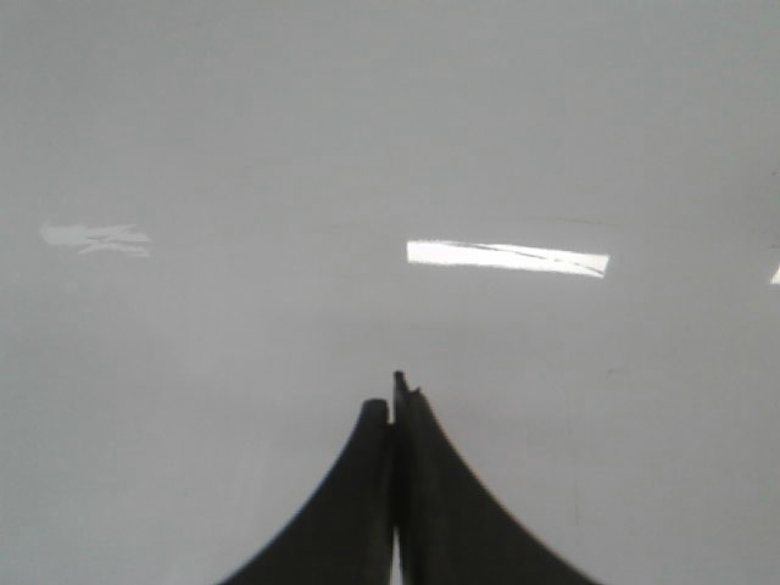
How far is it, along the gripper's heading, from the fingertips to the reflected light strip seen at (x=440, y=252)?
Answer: Approximately 29.0 centimeters.
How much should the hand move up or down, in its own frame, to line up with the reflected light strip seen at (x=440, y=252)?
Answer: 5.6 centimeters down.
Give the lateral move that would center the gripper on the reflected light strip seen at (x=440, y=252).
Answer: 3.2 centimeters to the right.
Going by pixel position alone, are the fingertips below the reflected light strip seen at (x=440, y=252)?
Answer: Yes.
